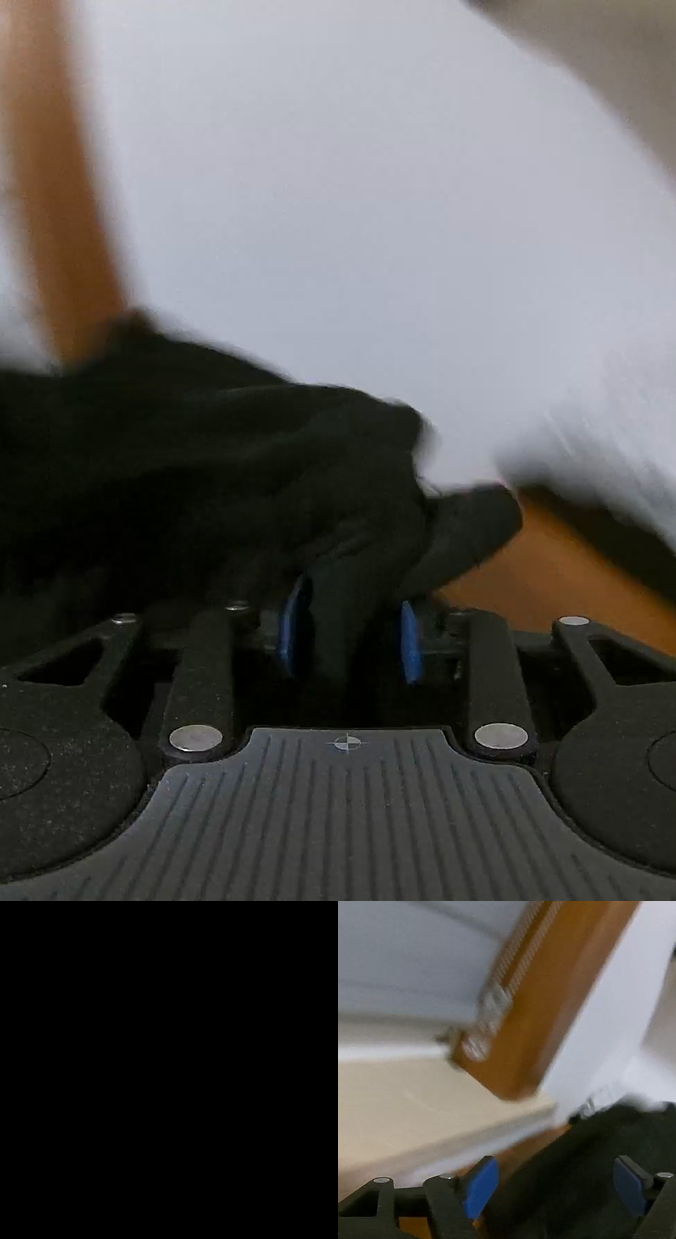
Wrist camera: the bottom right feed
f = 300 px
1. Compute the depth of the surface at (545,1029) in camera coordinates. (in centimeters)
Estimated at 33.9 centimeters.
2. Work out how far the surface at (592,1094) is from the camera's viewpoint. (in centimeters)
Close to 71.8 centimeters.
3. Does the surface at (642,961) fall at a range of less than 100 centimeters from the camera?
Yes.
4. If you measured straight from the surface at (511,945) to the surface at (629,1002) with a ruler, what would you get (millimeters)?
Roughly 330 millimeters in a straight line.
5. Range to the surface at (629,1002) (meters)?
It's roughly 0.552 meters from the lens.
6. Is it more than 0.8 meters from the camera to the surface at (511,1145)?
No.
